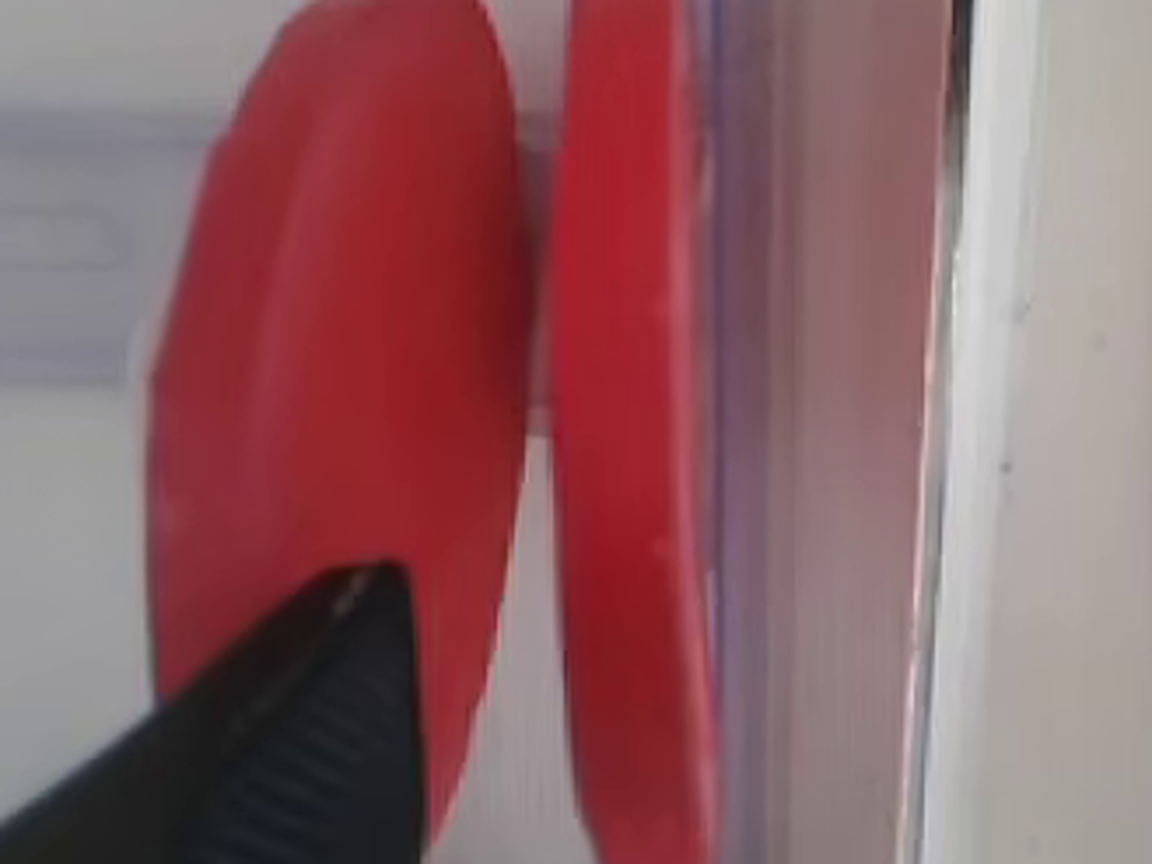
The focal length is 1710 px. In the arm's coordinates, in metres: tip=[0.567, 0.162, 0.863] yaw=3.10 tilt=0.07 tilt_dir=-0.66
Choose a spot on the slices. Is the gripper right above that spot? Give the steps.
Slices: pixel (348, 386)
Where the gripper would land: (848, 254)
Gap right in the image ≈ -0.036 m
Gap up in the image ≈ 0.015 m (measured parallel to the ground, though from here the point appears below the landing spot)
Image right, in the arm's axes = (cos(yaw), sin(yaw)) = (cos(3.10), sin(3.10)) = (-0.999, 0.042)
Image up, in the arm's axes = (-sin(yaw), cos(yaw)) = (-0.042, -0.999)
Move = gap right · image right + gap up · image up = -0.036 · (-0.999, 0.042) + 0.015 · (-0.042, -0.999) = (0.035, -0.016) m
New position = tip + move = (0.567, 0.162) + (0.035, -0.016) = (0.602, 0.146) m
Distance to move = √(0.035² + (-0.016)²) = 0.038 m
Lined up (within 0.02 m)? 0.038 ≥ 0.02, so no
